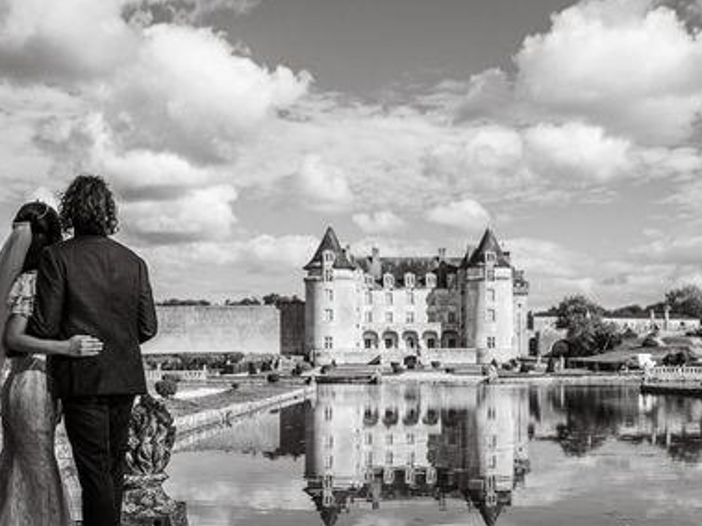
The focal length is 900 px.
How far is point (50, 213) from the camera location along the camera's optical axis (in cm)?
470

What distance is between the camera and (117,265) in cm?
444

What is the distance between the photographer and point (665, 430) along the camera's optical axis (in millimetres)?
18580

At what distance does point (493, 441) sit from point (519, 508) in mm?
6847

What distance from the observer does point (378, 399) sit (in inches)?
1197

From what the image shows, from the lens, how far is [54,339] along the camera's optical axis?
4.30m

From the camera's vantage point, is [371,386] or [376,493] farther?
[371,386]

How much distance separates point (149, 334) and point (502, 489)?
632 centimetres

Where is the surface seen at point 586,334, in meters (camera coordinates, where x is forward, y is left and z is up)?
(78.69, -20.79, -6.33)

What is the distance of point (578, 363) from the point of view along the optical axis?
2599 inches

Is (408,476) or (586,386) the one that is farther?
(586,386)

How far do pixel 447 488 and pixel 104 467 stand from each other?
6.30 meters

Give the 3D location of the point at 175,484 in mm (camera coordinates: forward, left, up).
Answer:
(10716, 2127, -2678)

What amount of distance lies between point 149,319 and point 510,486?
6.70m

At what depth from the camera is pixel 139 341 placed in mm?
4590

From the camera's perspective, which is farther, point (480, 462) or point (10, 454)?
point (480, 462)

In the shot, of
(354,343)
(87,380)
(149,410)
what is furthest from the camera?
(354,343)

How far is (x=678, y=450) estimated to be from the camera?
14486 millimetres

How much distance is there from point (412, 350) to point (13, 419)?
217ft

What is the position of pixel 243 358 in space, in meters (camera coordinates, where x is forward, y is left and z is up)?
(76.90, 9.24, -8.25)

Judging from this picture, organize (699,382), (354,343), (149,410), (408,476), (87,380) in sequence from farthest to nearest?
(354,343) > (699,382) > (408,476) > (149,410) > (87,380)

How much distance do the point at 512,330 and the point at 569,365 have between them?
22.1ft

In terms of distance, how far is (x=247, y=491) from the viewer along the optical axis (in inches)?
397
